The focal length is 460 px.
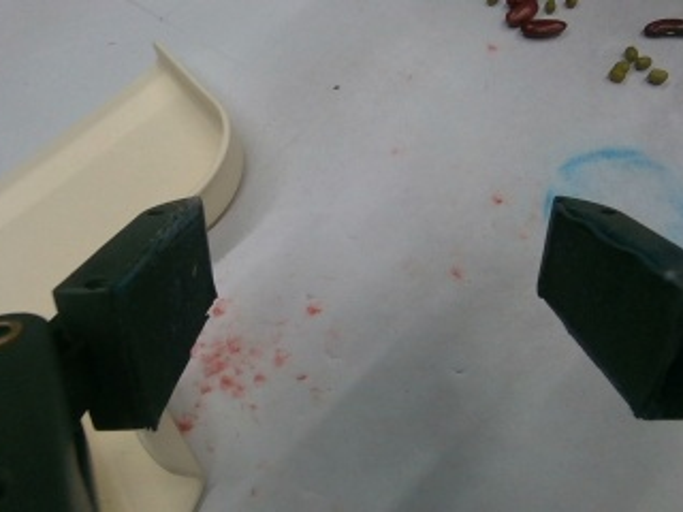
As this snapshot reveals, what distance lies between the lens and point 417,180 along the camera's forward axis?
160 millimetres

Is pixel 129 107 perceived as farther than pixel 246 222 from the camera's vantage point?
Yes

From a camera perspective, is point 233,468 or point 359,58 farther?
point 359,58

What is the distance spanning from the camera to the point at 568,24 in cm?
17.7

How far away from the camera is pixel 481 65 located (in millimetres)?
178

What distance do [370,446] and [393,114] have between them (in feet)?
0.39

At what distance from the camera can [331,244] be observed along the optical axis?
15.6cm

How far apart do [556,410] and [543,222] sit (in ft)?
0.18

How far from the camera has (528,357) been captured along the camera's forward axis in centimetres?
12.5

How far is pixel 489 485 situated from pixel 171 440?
0.09m

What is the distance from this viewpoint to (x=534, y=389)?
121 millimetres

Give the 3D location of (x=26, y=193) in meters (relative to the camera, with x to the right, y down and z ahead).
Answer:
(-0.136, -0.027, 0.202)

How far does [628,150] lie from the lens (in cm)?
14.6

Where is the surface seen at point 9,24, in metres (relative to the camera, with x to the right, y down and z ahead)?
(-0.200, -0.140, 0.283)

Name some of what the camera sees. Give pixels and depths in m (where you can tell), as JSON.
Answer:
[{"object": "blue scribbled ring", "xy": [637, 182]}, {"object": "dustpan", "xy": [60, 201], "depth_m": 0.195}]

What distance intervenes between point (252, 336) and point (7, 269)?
0.364 ft

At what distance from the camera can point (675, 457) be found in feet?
0.35

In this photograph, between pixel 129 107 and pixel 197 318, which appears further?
pixel 129 107
